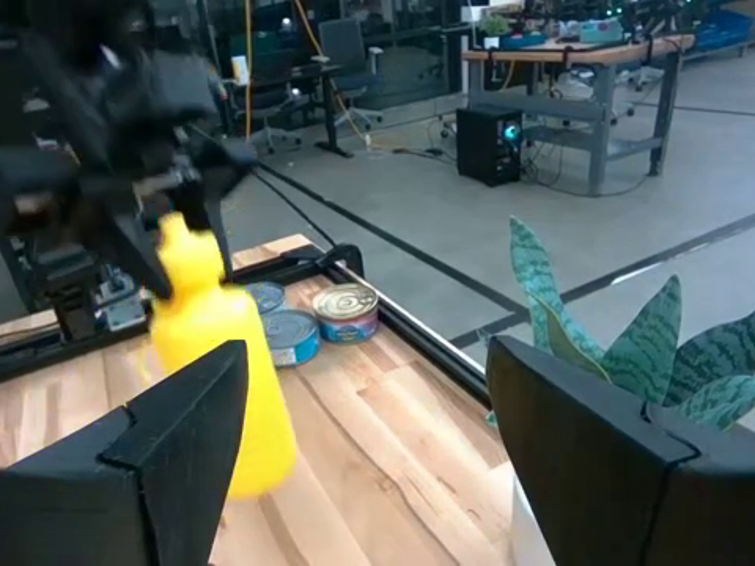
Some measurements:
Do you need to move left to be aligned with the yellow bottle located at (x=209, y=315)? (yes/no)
yes

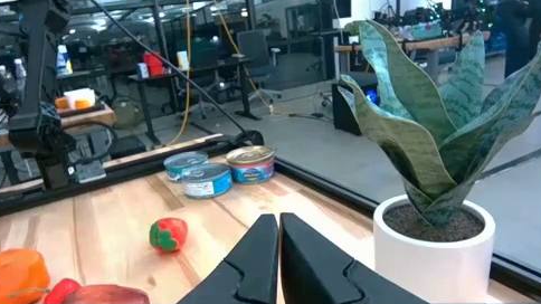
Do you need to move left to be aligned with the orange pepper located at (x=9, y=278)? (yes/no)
yes

